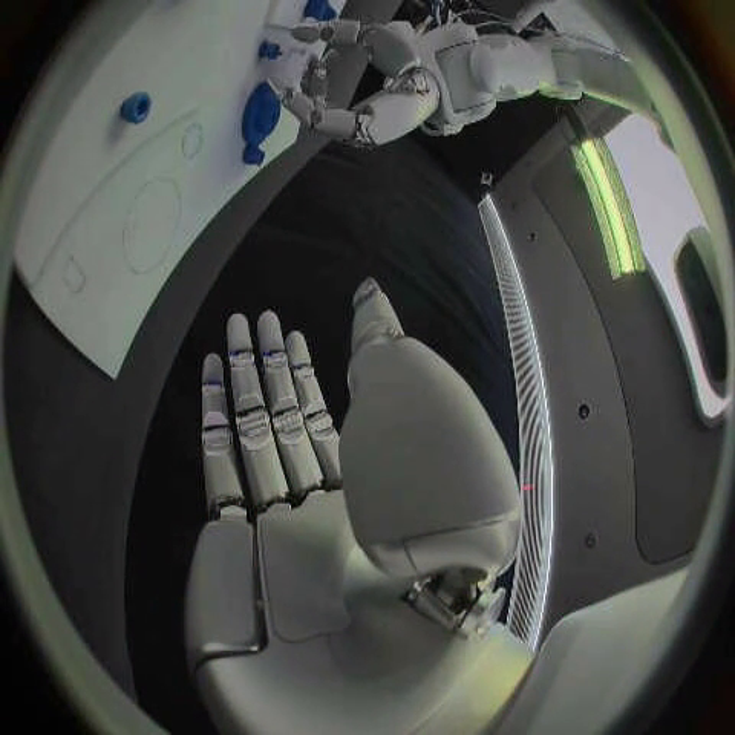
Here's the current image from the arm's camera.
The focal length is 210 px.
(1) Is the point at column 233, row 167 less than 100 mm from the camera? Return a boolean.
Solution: False
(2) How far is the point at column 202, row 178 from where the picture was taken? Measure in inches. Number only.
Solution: 4.9
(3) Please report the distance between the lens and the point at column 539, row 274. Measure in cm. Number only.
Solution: 123.9
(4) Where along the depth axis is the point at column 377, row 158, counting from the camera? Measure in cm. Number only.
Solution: 122.2
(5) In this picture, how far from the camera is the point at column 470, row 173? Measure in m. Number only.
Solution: 1.969
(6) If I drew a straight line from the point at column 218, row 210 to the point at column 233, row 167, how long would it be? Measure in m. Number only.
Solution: 0.044
